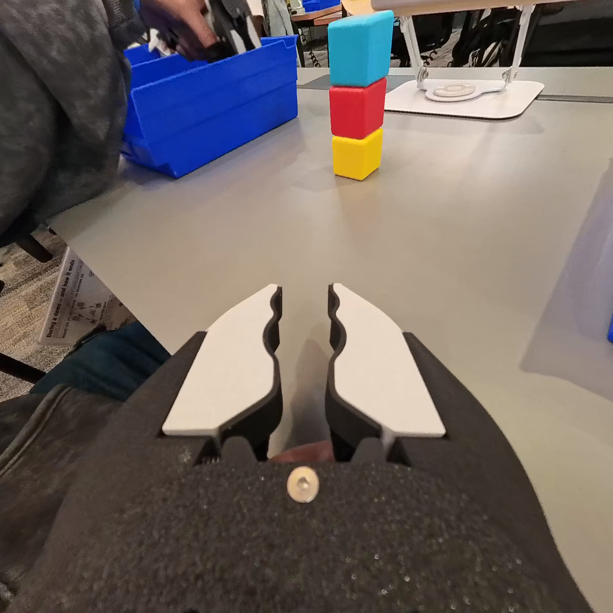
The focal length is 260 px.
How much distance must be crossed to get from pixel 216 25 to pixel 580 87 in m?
0.528

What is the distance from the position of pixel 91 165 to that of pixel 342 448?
17.90 inches

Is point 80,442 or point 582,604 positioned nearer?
point 582,604

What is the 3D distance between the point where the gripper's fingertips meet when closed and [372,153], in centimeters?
22.2

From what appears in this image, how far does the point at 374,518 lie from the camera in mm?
45

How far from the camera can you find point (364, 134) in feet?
0.855

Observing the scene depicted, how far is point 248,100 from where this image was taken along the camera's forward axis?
384 millimetres

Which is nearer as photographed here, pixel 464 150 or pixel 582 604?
pixel 582 604

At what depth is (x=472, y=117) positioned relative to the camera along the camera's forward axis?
0.367 meters

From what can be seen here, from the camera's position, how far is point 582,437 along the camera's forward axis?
0.121 metres

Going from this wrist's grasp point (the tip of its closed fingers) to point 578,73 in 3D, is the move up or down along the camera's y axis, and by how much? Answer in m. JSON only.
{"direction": "up", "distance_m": 0.370}

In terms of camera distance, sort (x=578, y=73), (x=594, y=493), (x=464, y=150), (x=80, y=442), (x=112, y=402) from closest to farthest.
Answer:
(x=594, y=493)
(x=80, y=442)
(x=112, y=402)
(x=464, y=150)
(x=578, y=73)

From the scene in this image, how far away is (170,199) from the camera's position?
33.3 centimetres

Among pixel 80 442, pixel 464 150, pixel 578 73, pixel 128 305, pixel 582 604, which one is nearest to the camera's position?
pixel 582 604

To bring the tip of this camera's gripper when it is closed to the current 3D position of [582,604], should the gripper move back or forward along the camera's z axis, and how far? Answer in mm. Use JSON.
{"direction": "back", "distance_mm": 104}

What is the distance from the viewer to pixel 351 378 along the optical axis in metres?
0.076

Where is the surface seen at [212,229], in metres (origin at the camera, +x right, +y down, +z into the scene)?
(-0.101, -0.082, 0.275)

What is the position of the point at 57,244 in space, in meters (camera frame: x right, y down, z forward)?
(-1.660, -0.413, 1.717)

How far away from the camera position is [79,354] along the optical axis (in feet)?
1.144

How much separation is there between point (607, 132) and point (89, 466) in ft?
1.681

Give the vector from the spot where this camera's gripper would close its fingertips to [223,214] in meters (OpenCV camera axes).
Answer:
(-0.093, -0.095, 0.148)

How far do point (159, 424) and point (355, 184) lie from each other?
0.301 metres

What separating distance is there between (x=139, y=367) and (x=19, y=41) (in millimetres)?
339

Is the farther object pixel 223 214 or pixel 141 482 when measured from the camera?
pixel 223 214

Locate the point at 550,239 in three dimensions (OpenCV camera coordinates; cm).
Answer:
(19.2, -5.3, 20.2)

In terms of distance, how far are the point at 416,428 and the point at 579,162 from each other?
36.6cm

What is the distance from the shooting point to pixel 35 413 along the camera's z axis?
26.0cm
